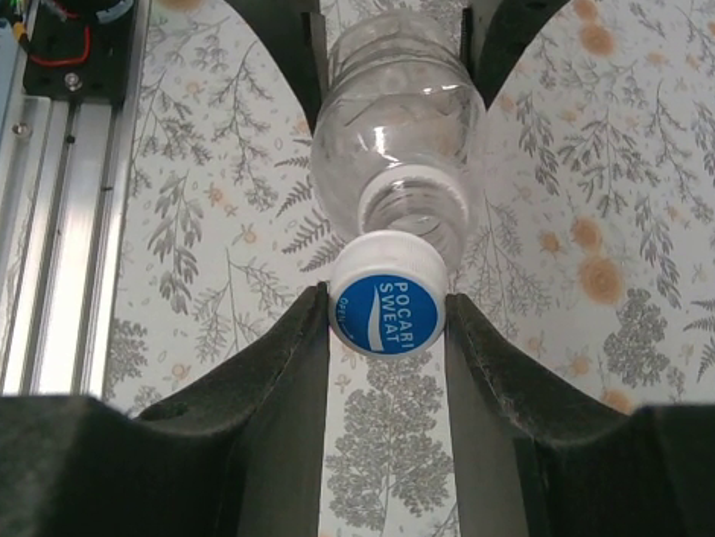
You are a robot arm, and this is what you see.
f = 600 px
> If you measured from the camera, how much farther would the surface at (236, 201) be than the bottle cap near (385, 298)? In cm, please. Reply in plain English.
About 31.4cm.
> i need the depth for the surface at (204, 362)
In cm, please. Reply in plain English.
42.0cm.
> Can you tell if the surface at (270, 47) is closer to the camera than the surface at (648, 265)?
Yep
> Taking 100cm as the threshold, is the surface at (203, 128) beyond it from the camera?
Nope
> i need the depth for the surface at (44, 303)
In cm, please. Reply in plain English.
It's about 41.5cm away.
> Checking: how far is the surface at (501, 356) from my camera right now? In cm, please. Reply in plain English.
It's 10.5cm away.
